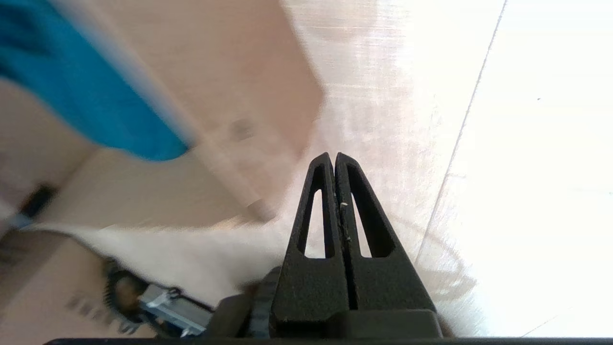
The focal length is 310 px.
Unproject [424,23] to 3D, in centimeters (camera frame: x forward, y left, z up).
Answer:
(18.8, -7.1, 9.2)

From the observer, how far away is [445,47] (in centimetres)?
19.5

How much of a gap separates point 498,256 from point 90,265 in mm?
883

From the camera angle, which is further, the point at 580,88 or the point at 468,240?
the point at 468,240

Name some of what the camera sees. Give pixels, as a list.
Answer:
- box wall (230, 72)

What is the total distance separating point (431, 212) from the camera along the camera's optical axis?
1.073ft

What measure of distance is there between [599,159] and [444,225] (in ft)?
0.481

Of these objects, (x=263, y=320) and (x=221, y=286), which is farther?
(x=221, y=286)

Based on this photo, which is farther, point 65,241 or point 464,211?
point 65,241

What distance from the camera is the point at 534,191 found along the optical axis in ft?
0.876

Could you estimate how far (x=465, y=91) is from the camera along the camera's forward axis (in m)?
0.215

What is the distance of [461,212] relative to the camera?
1.035 ft

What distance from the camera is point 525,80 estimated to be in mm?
198

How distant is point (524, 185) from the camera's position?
0.265 metres

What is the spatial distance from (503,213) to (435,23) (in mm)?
207

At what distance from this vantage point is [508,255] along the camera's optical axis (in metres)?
0.348

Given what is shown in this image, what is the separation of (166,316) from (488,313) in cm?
83.3

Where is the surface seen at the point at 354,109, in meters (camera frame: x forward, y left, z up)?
(0.252, -0.038, 0.053)
